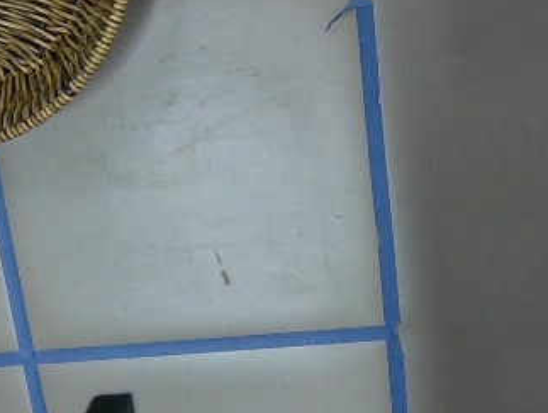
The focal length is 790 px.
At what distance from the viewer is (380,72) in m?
0.445

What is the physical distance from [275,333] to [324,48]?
17.9 centimetres

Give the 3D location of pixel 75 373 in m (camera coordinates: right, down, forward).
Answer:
(-0.128, 0.107, 0.518)

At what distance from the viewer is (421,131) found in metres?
0.452

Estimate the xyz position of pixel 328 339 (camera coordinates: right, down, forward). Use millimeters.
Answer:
(34, 82, 493)

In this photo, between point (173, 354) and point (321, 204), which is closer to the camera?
point (321, 204)

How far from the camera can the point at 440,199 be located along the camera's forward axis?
0.462 meters

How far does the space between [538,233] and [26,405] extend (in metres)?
0.344

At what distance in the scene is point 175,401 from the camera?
51.6 cm

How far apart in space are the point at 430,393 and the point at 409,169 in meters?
0.145

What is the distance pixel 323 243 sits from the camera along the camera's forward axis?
1.565 feet

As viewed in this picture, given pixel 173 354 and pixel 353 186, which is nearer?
pixel 353 186

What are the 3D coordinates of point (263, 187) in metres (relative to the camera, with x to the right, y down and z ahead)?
(-0.006, -0.011, 0.471)

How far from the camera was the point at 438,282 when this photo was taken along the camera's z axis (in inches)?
18.77

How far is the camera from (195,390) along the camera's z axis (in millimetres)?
512

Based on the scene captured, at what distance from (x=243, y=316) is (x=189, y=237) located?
61 mm

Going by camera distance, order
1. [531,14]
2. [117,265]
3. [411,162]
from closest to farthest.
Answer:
[531,14] < [411,162] < [117,265]

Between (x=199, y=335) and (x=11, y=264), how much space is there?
0.126 meters

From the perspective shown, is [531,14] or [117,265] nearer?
[531,14]

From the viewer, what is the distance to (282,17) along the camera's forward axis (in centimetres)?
44.2

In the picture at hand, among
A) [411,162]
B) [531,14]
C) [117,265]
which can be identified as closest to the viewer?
[531,14]

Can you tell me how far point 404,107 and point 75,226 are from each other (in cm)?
21.3

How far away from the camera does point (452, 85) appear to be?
0.443 m
